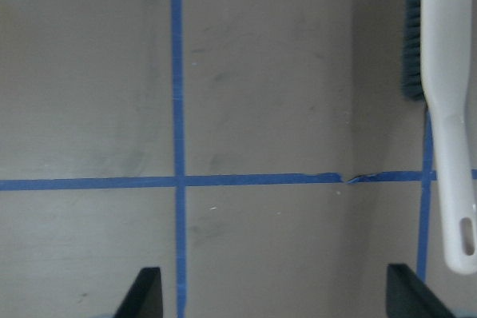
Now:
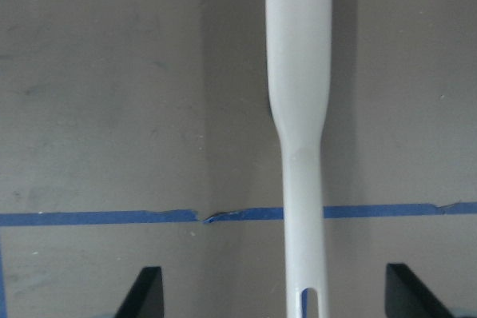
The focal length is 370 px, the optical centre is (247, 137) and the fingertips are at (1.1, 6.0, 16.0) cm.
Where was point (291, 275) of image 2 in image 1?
[450, 208]
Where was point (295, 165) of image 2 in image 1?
[447, 127]
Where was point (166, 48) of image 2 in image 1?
[324, 43]
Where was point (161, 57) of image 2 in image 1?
[320, 50]
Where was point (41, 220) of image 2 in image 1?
[220, 181]
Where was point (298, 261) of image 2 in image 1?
[455, 198]
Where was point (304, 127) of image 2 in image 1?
[454, 98]
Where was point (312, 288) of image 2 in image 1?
[467, 218]
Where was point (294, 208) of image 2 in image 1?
[449, 158]
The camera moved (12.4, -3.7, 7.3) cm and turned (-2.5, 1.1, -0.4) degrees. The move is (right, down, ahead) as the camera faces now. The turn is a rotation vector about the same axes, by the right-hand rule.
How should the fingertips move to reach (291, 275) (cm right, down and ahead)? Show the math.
Match in image 1: (450, 208)
Lens distortion: small
With the camera's turn undone = (450, 208) rotated by (2.5, -1.1, 0.4) degrees = (439, 192)
Shift in x = 439 - 291 = 148 px
Pixels from centre = 439 - 247 = 192 px
Depth = (focal length * move right - pixels from centre * move ahead) / shift = (370 * 12.4 - 192 * 7.3) / 148 = (4588 - 1401.6) / 148 = 3186.4 / 148 = 21.5 cm
Right of the camera = (x - centre x) * depth / focal length = (291 - 247) * 21.5 / 370 = 2.6 cm
Down from the camera = (y - centre y) * depth / focal length = (275 - 137) * 21.5 / 370 = 8.0 cm
From the fingertips = (right, down, depth) - fingertips = (2.6, 8.0, 21.5) - (1.1, 6.0, 16.0) = (1.5, 2.0, 5.5) cm
If I closed now, would that point be between the fingertips? no
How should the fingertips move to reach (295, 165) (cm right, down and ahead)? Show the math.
Match in image 1: (447, 127)
Lens distortion: small
With the camera's turn undone = (447, 127) rotated by (2.5, -1.1, 0.4) degrees = (438, 112)
Shift in x = 438 - 295 = 143 px
Pixels from centre = 438 - 247 = 191 px
Depth = (focal length * move right - pixels from centre * move ahead) / shift = (370 * 12.4 - 191 * 7.3) / 143 = (4588 - 1394.3) / 143 = 3193.7 / 143 = 22.3 cm
Right of the camera = (x - centre x) * depth / focal length = (295 - 247) * 22.3 / 370 = 2.9 cm
Down from the camera = (y - centre y) * depth / focal length = (165 - 137) * 22.3 / 370 = 1.7 cm
From the fingertips = (right, down, depth) - fingertips = (2.9, 1.7, 22.3) - (1.1, 6.0, 16.0) = (1.8, -4.3, 6.3) cm
If I closed now, would that point be between the fingertips? no
